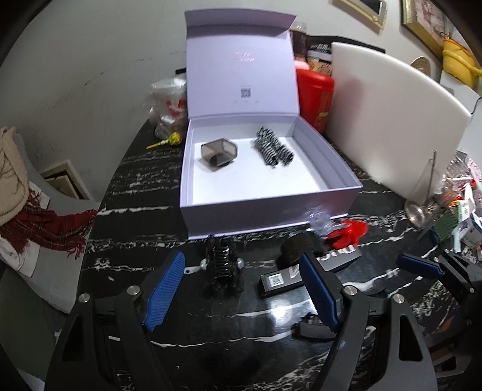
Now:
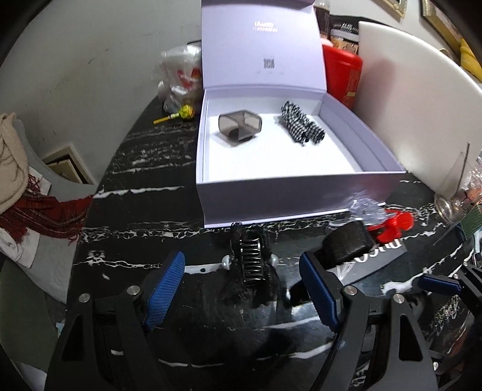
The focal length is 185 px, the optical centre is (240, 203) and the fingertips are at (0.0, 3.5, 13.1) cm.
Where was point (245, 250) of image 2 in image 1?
[218, 255]
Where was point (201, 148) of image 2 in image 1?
[185, 175]
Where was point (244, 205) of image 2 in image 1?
[221, 221]
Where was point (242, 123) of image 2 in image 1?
[221, 150]
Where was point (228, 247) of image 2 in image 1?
[205, 253]
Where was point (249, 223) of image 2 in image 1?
[223, 235]
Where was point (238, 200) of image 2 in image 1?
[212, 218]
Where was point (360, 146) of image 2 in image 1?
[326, 165]
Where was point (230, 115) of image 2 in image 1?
[210, 144]
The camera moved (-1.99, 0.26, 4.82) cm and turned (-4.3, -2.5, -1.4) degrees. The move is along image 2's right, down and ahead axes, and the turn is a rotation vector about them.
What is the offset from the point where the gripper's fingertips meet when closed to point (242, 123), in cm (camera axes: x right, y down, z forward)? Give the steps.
Same point in image 1: (221, 150)
Lens distortion: too large to triangulate
Depth by eye ~ 22.5 cm
Right of the camera ~ 0.3 cm
Down from the camera ~ -10.4 cm
Offset = (right, down, depth) - fingertips = (0.3, -10.4, 22.5) - (0.0, 3.5, 13.1) = (0.3, -13.9, 9.4) cm
Between the fingers? no
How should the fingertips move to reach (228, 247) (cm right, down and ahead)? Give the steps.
Same point in image 1: (205, 253)
Lens distortion: small
Corrected for the turn = (205, 253) rotated by (4.3, 2.5, 1.4) degrees = (213, 237)
Parallax in x = 213 - 228 = -15 px
Pixels from centre = 213 - 240 = -27 px
Depth = (focal length * move right - pixels from centre * move ahead) / parallax = (185 * (-1.99) - (-27) * 4.82) / (-15) = (-368.15 - (-130.14)) / (-15) = -238.01 / (-15) = 15.9 cm
Right of the camera = (x - centre x) * depth / focal length = (228 - 240) * 15.9 / 185 = -1.0 cm
Down from the camera = (y - centre y) * depth / focal length = (247 - 203) * 15.9 / 185 = 3.8 cm
Offset = (right, down, depth) - fingertips = (-1.0, 3.8, 15.9) - (0.0, 3.5, 13.1) = (-1.0, 0.3, 2.8) cm
Between the fingers? no
